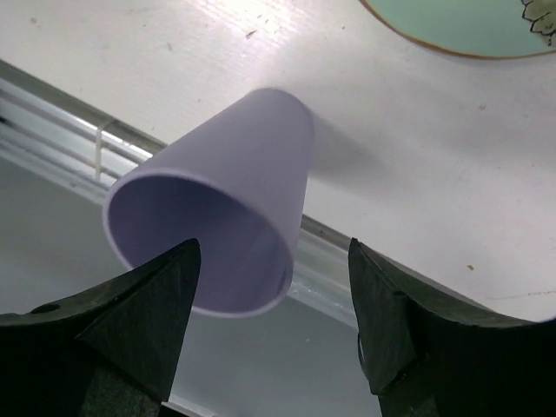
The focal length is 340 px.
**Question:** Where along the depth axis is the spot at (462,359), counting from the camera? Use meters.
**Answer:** About 0.053 meters from the camera.

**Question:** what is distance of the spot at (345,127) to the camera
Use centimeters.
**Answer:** Looks like 23.2 centimeters.

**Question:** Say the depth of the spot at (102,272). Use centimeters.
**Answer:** 41.5 centimeters.

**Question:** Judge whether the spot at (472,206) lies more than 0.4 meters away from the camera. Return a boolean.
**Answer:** False

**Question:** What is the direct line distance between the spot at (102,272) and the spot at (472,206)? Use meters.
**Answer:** Around 0.406 meters.

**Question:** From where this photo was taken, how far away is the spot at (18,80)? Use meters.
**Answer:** I'd estimate 0.273 meters.

